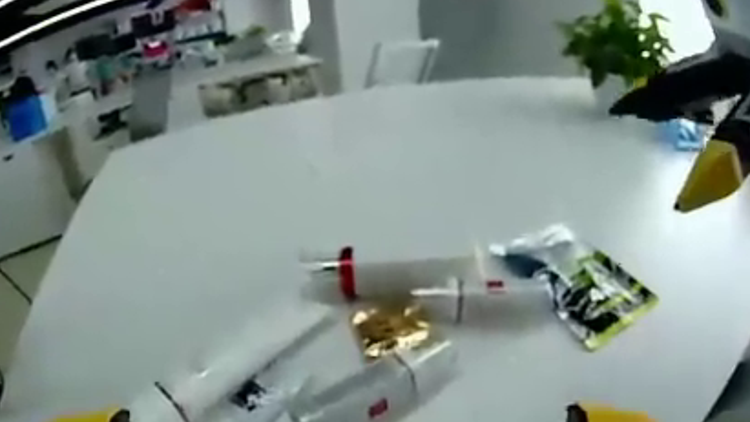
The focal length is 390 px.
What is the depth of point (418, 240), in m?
0.419
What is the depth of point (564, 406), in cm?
22.4
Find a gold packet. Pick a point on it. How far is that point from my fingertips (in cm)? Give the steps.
Where the fingertips would meet: at (327, 395), depth ~ 12.4 cm
Gold packet: at (384, 327), depth ~ 31.3 cm
Forward = object depth - fingertip depth = 31.3 - 12.4 = 18.9 cm
Right of the fingertips ~ 4.3 cm
Down from the fingertips ~ 1.7 cm
Straight-line distance = sqrt(forward**2 + right**2 + down**2) = sqrt(18.9**2 + 4.3**2 + 1.7**2) = 19.5 cm
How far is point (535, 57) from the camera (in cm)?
222.6
